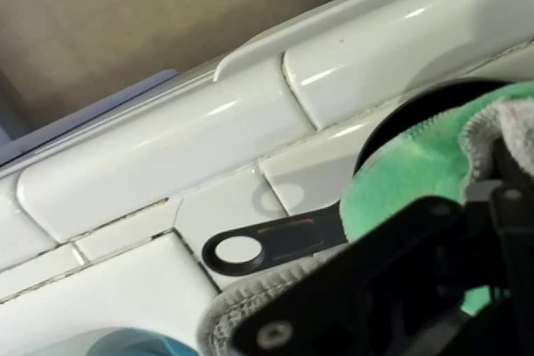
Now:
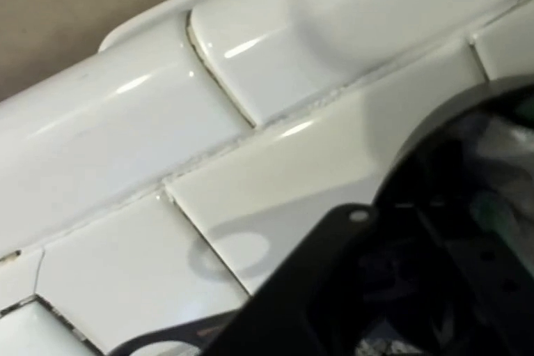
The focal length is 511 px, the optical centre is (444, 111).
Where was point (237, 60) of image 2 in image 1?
[309, 86]
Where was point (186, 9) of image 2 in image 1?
[282, 51]
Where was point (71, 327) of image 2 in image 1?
[192, 252]
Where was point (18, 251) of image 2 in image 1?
[167, 198]
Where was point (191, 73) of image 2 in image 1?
[280, 92]
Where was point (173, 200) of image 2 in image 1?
[262, 173]
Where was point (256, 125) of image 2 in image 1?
[318, 128]
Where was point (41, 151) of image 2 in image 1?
[189, 135]
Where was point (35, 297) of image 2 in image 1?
[172, 229]
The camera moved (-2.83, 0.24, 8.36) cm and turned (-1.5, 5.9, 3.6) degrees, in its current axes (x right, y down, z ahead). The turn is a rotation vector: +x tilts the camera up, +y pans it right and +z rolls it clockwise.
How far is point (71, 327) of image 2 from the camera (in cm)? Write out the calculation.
Same point in image 1: (192, 252)
Lens distortion: small
Without the rotation = (192, 252) rotated by (1.5, -5.9, -3.6) degrees = (135, 263)
Shift in x = 135 - 71 = 64 px
Pixels from centre = 135 - 444 = -309 px
Depth = (focal length × move right - pixels from centre × move ahead) / shift = (511 × (-2.83) - (-309) × 8.36) / 64 = (-1446.13 - (-2583.24)) / 64 = 1137.11 / 64 = 17.8 cm
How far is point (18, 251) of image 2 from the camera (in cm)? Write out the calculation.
Same point in image 1: (167, 198)
Lens distortion: small
Without the rotation = (167, 198) rotated by (1.5, -5.9, -3.6) degrees = (102, 209)
Shift in x = 102 - 18 = 84 px
Pixels from centre = 102 - 444 = -342 px
Depth = (focal length × move right - pixels from centre × move ahead) / shift = (511 × (-2.83) - (-342) × 8.36) / 84 = (-1446.13 - (-2859.12)) / 84 = 1412.99 / 84 = 16.8 cm
